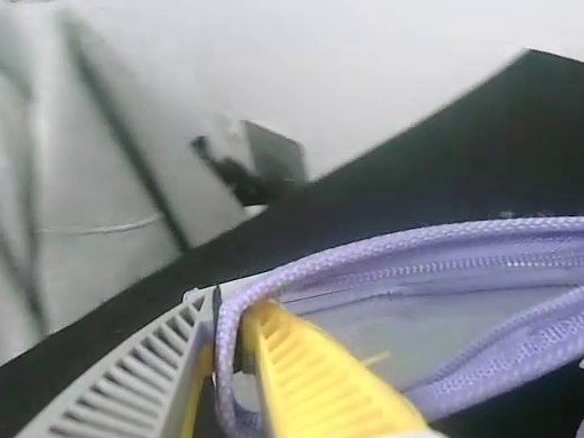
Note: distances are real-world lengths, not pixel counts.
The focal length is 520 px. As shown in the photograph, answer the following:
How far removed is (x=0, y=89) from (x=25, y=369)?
0.751 ft

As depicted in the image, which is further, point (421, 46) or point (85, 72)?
point (421, 46)

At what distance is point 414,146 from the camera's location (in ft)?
1.607

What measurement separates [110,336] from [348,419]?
348 mm

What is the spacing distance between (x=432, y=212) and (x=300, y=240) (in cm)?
11.6

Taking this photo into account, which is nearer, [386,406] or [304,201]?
[386,406]

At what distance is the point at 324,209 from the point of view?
1.485 ft

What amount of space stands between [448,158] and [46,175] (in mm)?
366

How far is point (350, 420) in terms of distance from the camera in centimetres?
8.7

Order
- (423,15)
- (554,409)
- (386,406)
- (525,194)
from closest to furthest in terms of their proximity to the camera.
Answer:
1. (386,406)
2. (554,409)
3. (525,194)
4. (423,15)

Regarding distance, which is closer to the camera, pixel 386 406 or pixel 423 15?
pixel 386 406

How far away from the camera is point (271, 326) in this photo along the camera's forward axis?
0.114 m

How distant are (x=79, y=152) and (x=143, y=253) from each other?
126mm

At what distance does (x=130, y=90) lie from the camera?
514 millimetres

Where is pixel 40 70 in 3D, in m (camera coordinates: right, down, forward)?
(-0.225, -0.133, 0.457)

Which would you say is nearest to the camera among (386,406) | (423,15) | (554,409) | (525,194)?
(386,406)

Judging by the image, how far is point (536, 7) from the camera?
0.618 metres

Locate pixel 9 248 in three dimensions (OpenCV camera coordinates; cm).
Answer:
(-24.5, 2.6, 44.6)

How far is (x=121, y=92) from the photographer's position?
1.669ft

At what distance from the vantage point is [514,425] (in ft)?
0.968

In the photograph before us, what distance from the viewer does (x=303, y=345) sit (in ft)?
0.348

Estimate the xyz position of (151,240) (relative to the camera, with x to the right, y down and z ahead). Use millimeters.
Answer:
(-153, 24, 560)

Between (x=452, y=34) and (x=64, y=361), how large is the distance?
599 mm
